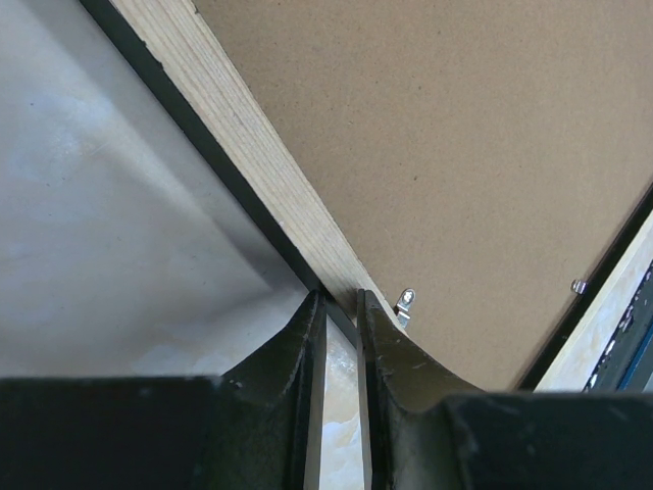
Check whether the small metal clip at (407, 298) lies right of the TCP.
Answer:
Yes.
